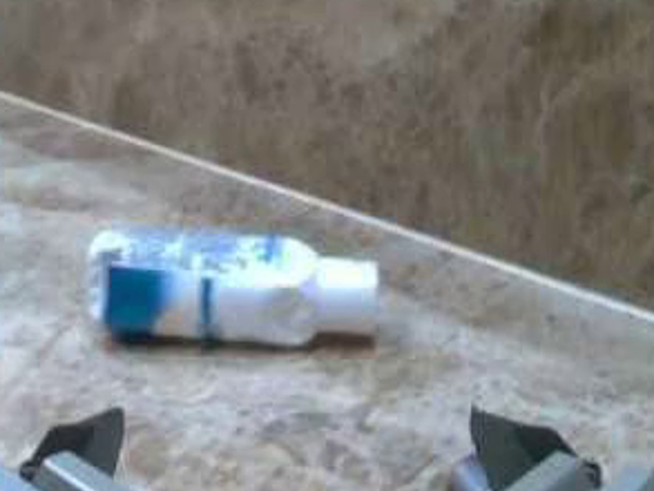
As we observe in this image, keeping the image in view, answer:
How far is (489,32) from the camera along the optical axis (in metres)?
0.364

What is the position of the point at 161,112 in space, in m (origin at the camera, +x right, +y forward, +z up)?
(-0.120, 0.518, 0.072)

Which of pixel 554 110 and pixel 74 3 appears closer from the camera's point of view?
pixel 554 110

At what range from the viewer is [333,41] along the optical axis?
417 millimetres

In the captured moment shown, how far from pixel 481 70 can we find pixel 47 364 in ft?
0.793

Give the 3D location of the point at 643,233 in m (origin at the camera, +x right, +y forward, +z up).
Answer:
(0.145, 0.350, 0.005)

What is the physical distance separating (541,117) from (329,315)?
126 mm

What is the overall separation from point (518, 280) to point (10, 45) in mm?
460

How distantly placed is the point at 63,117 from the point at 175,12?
0.519 ft

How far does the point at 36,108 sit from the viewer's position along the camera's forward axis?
0.603 meters

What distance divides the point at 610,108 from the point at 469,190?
7.9 centimetres

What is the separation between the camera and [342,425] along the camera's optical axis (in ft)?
1.025

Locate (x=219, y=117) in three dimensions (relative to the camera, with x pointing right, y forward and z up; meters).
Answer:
(-0.073, 0.487, 0.065)

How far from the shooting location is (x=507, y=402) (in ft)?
1.054

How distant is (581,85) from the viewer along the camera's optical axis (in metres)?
0.347

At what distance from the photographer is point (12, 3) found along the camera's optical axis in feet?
1.932

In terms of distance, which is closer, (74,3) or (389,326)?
(389,326)

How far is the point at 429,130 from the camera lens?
0.399 metres

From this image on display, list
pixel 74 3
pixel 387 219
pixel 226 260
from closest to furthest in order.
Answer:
pixel 226 260
pixel 387 219
pixel 74 3

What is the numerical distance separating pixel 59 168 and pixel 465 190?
0.295 m

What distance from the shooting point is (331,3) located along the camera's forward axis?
41.1cm

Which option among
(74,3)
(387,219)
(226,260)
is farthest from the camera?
(74,3)
